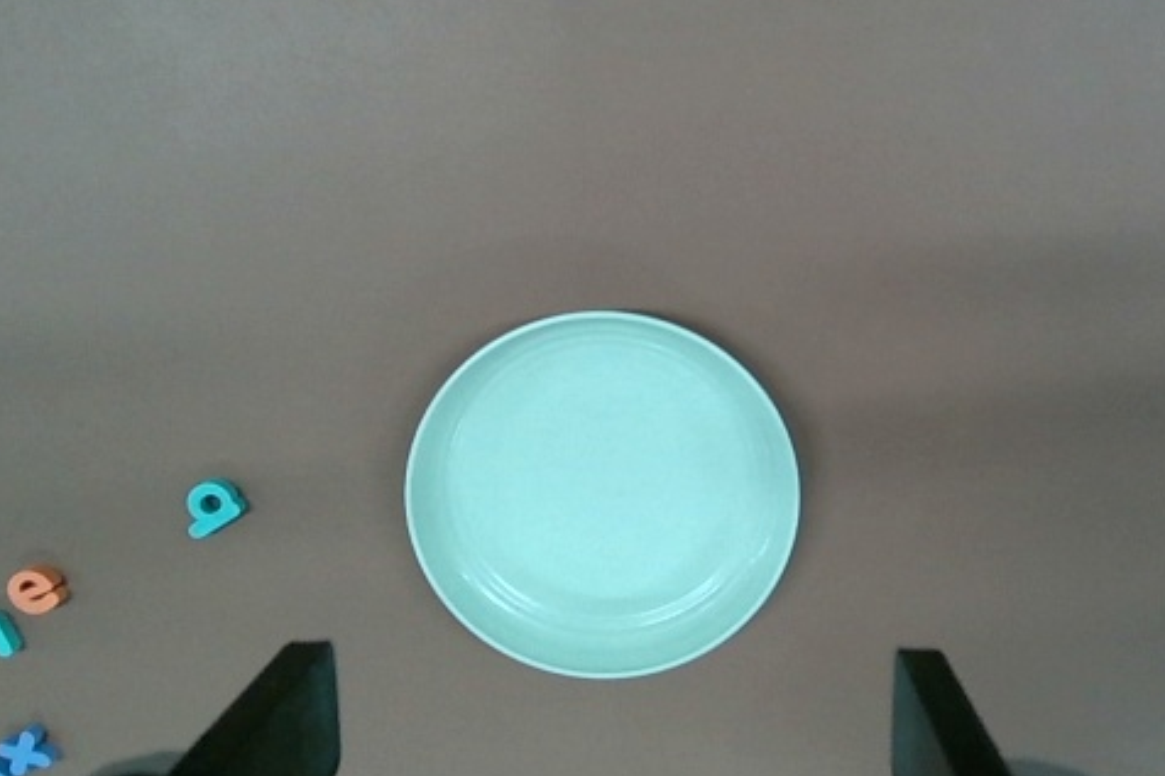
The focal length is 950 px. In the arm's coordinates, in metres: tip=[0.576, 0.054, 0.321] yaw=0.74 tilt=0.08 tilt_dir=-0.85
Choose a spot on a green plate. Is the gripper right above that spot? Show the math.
Green plate: pixel (603, 490)
Where the gripper would land: (658, 324)
Offset right in the picture ~ -0.031 m
Offset up in the picture ~ -0.093 m
Picture right, in the arm's axes = (cos(yaw), sin(yaw)) = (cos(0.74), sin(0.74)) = (0.738, 0.674)
Picture up, in the arm's axes = (-sin(yaw), cos(yaw)) = (-0.674, 0.738)
Move = offset right * picture right + offset up * picture up = -0.031 * (0.738, 0.674) + (-0.093) * (-0.674, 0.738) = (0.040, -0.090) m
Goal = tip + move = (0.576, 0.054) + (0.040, -0.090) = (0.616, -0.036) m
Length of the move = sqrt(0.040**2 + (-0.090)**2) = 0.098 m
Lined up (within 0.02 m)? 0.098 >= 0.02, so no
